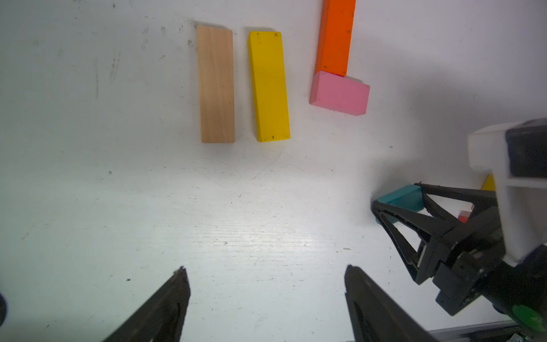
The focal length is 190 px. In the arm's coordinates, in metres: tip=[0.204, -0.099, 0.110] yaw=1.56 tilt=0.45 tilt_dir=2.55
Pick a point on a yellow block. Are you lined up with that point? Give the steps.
Yellow block: pixel (269, 85)
Going straight down, the gripper lands at: (245, 212)
Error right in the image: about 0.021 m
Error up in the image: about 0.113 m
Image right, in the arm's axes = (cos(yaw), sin(yaw)) = (cos(1.56), sin(1.56)) = (0.011, 1.000)
Image up, in the arm's axes = (-sin(yaw), cos(yaw)) = (-1.000, 0.011)
Move = error right * image right + error up * image up = 0.021 * (0.011, 1.000) + 0.113 * (-1.000, 0.011) = (-0.113, 0.022) m
Goal = tip + move = (0.204, -0.099) + (-0.113, 0.022) = (0.091, -0.077) m
Length of the move = sqrt((-0.113)^2 + 0.022^2) = 0.115 m
Lined up (within 0.02 m)? 0.115 >= 0.02, so no
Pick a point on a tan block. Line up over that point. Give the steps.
Tan block: pixel (217, 84)
Going straight down, the gripper lands at: (245, 212)
Error right in the image: about -0.024 m
Error up in the image: about 0.112 m
Image right, in the arm's axes = (cos(yaw), sin(yaw)) = (cos(1.56), sin(1.56)) = (0.011, 1.000)
Image up, in the arm's axes = (-sin(yaw), cos(yaw)) = (-1.000, 0.011)
Move = error right * image right + error up * image up = -0.024 * (0.011, 1.000) + 0.112 * (-1.000, 0.011) = (-0.112, -0.023) m
Goal = tip + move = (0.204, -0.099) + (-0.112, -0.023) = (0.092, -0.122) m
Length of the move = sqrt((-0.112)^2 + (-0.023)^2) = 0.114 m
Lined up already (within 0.02 m)? 0.114 >= 0.02, so no
